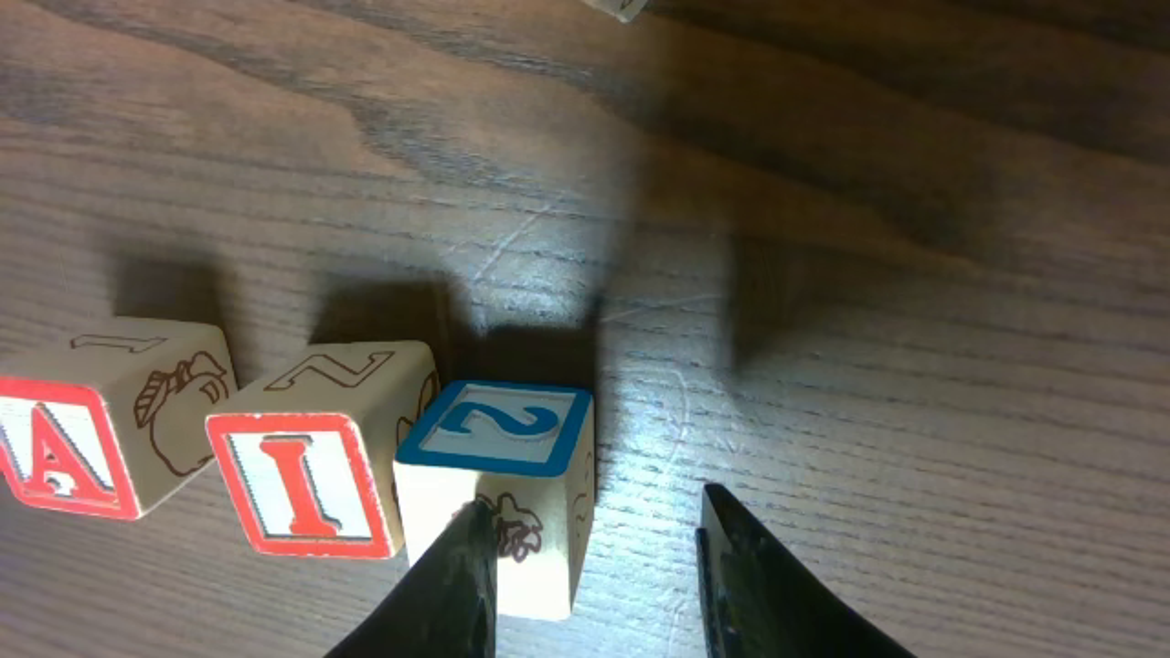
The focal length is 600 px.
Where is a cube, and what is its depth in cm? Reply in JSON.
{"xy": [306, 435], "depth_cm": 9.7}
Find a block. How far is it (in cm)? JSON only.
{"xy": [112, 393], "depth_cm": 10.4}
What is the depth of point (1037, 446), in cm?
10.6
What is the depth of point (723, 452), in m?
0.118
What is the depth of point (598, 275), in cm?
10.9
